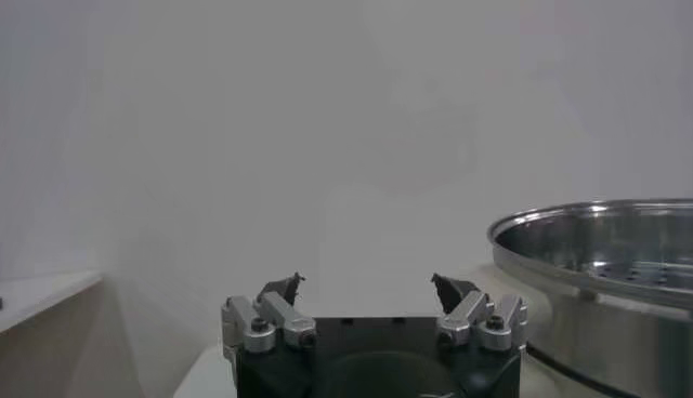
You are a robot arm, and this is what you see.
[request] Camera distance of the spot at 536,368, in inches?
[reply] 10
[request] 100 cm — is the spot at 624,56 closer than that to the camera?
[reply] yes
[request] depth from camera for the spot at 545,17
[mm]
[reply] 602
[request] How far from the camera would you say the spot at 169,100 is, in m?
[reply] 0.60
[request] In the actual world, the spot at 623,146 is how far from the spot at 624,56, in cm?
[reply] 16
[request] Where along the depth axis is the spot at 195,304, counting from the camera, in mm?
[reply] 668
